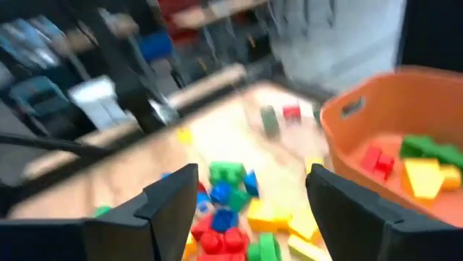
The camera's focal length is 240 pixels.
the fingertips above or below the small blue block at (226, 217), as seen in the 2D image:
Above
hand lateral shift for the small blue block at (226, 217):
0.8 inches left
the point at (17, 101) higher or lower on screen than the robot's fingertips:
Higher
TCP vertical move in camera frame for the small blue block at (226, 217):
Down
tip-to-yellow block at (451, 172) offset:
10.6 inches right, 3.9 inches down, 6.5 inches forward
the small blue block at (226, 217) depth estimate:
13.4 inches
